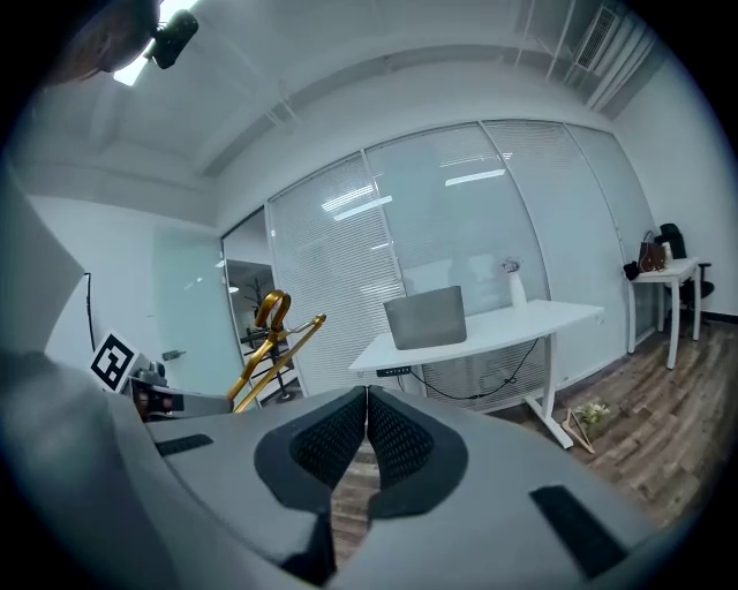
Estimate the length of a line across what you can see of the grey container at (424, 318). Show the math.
True size ≈ 32.2 cm
Opposite edges: (389, 325), (463, 313)
Apparent size = √((463 − 389)² + (325 − 313)²) = 75 px
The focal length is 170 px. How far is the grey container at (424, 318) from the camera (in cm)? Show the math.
Depth = focal length × true size ÷ apparent size = 170 × 32.2 ÷ 75 = 73.0 cm
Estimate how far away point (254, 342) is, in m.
1.892
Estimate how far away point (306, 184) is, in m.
1.438
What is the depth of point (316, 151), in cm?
136.5
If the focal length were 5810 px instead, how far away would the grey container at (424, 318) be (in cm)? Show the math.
Depth = focal length × true size ÷ apparent size = 5810 × 32.2 ÷ 75 = 2494.4 cm
